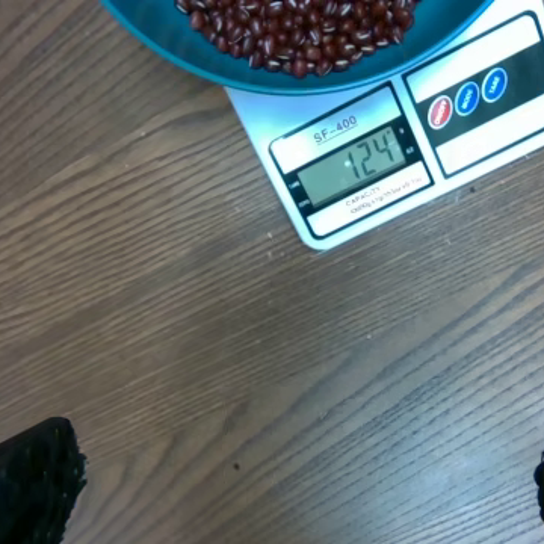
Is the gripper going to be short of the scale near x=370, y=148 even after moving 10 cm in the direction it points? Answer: Yes
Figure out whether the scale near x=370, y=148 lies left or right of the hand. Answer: Right
